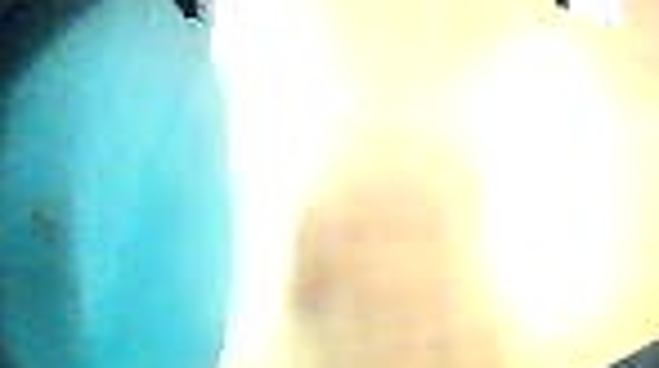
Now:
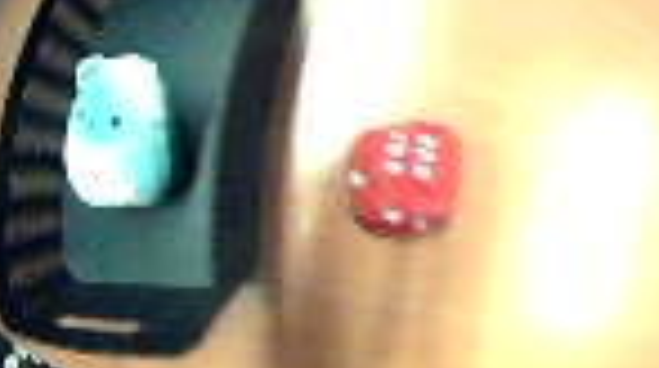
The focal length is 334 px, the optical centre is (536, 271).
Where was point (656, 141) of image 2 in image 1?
[464, 80]
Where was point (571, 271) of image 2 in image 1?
[395, 263]
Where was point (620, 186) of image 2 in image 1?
[427, 146]
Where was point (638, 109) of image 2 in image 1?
[426, 55]
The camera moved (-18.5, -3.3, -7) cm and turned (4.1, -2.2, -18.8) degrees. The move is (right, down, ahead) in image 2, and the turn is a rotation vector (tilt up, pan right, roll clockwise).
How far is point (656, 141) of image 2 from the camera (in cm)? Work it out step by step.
Match in image 1: (464, 80)
Lens distortion: too large to triangulate
Depth: about 48.3 cm
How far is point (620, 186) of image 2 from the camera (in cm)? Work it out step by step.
Match in image 1: (427, 146)
Lens distortion: too large to triangulate
Depth: about 45.9 cm
